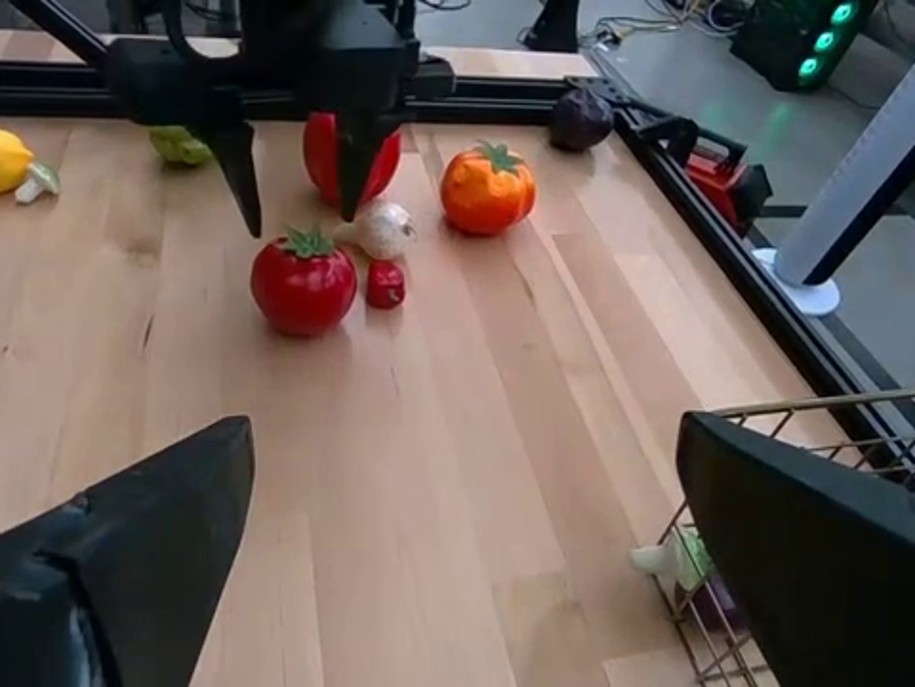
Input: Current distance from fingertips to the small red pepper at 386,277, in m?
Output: approx. 0.361 meters
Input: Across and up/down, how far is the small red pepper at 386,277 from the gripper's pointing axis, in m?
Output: 0.021 meters left, then 0.061 meters down
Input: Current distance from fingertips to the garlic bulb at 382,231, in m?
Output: approx. 0.390 meters
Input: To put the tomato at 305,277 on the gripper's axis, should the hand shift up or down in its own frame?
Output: down
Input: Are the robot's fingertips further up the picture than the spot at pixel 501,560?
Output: yes
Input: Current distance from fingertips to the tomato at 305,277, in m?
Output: approx. 0.309 meters
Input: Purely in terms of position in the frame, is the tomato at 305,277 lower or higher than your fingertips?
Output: higher
